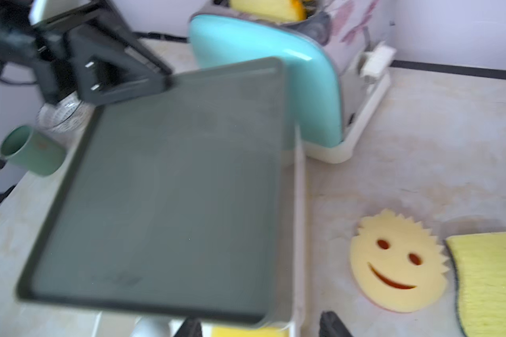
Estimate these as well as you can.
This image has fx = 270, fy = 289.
> Would a block dropped immediately to the image-right of the green cup crowd the space between the green cup and the smiley-faced scrubber?
Yes.
> A point one quarter of the way from the green cup toward the smiley-faced scrubber lies on which side of the green cup, right or left?
Right.
> If the gripper traveled in a straight line from the camera to each object, which trip would be shorter, the smiley-faced scrubber or the green cup?
The smiley-faced scrubber.
